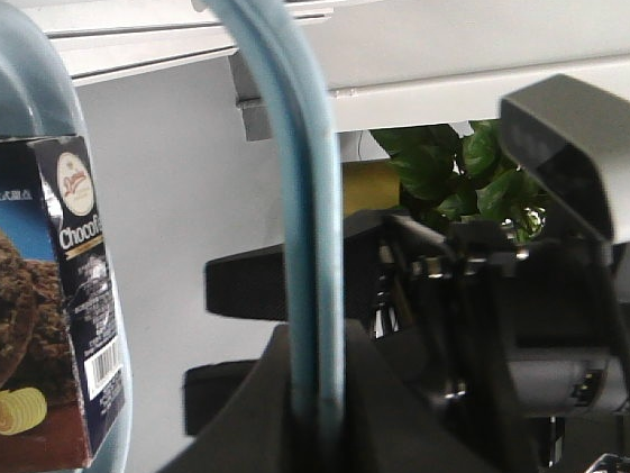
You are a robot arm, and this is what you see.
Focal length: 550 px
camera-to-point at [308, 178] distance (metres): 0.085
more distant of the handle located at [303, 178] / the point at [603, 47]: point at [603, 47]
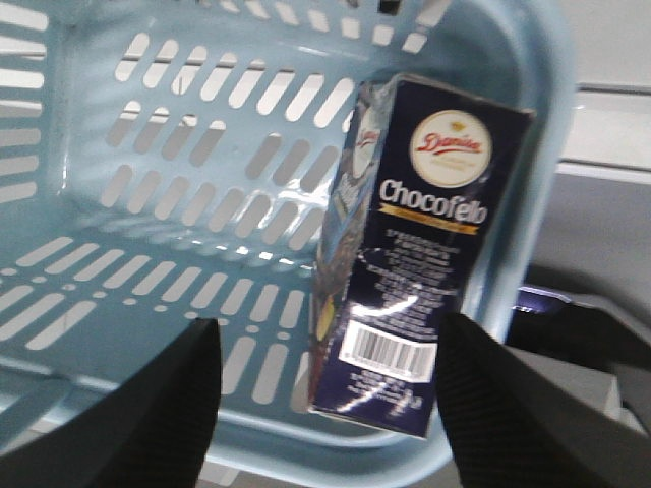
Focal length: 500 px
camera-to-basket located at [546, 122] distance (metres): 0.162
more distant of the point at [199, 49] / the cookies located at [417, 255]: point at [199, 49]
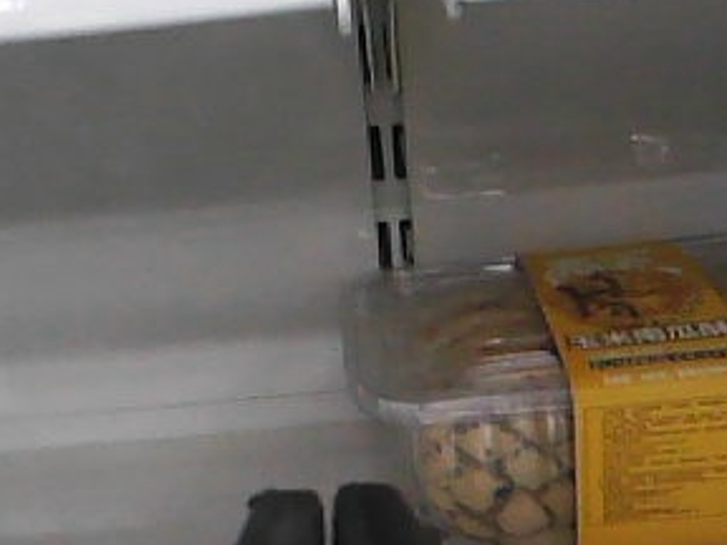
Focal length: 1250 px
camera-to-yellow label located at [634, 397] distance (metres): 0.475
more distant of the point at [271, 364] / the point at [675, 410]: point at [271, 364]
